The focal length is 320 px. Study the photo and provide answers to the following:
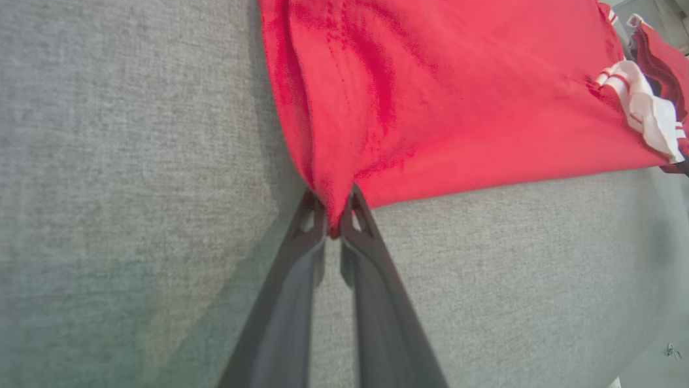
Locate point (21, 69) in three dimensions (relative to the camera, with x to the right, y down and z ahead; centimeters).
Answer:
(-7.8, -3.0, 6.7)

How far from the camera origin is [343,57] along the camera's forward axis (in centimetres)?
11.9

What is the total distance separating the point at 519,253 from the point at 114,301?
0.581 feet

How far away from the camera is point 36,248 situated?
0.067 m

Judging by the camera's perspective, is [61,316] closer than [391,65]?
Yes

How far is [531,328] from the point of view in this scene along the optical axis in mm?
172

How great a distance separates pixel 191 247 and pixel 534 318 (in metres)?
0.175

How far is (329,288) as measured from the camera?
108mm

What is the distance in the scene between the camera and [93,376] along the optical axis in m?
0.071

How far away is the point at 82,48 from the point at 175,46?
0.023 metres

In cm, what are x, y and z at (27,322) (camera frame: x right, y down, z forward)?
(-7.1, 2.9, 6.5)

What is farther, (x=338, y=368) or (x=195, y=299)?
(x=338, y=368)

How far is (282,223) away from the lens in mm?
101

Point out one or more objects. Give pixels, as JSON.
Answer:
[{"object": "red hem", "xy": [427, 79]}]

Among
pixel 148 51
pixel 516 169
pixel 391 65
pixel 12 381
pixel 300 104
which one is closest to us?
pixel 12 381

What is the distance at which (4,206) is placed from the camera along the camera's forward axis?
2.51 inches

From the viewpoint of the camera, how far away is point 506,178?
171 millimetres

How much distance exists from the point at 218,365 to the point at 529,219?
16.9cm
